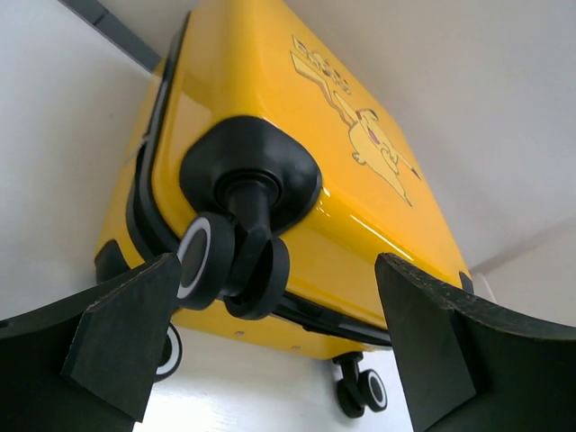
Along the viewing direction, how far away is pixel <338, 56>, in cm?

57 cm

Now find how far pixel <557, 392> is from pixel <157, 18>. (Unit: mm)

637 mm

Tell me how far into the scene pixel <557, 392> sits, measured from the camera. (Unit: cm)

5 cm

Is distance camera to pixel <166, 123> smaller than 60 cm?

yes

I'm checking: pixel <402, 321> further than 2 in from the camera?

yes

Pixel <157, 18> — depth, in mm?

535 mm

